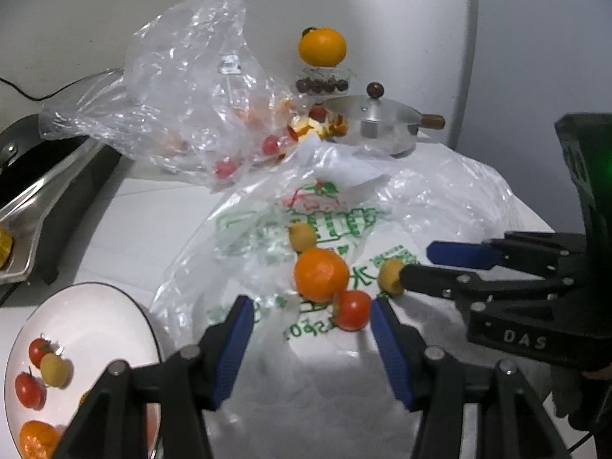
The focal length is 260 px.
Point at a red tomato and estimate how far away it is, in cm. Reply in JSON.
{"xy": [352, 309], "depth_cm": 16.1}
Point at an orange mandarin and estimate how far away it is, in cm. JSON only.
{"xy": [320, 275], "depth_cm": 17.2}
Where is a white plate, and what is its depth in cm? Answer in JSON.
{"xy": [111, 307], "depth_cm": 14.9}
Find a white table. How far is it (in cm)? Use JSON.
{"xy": [149, 226], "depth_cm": 25.7}
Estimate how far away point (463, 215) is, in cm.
23.9
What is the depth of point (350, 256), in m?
0.228
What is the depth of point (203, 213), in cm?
27.4
